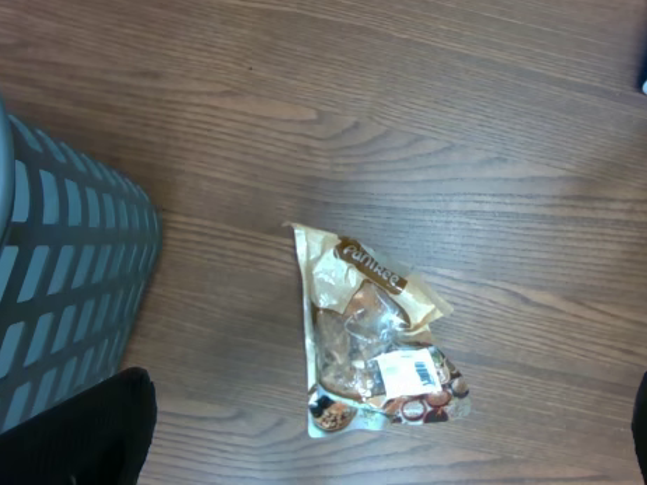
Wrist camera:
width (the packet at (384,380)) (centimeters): 12.3
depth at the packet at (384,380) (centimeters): 42.2
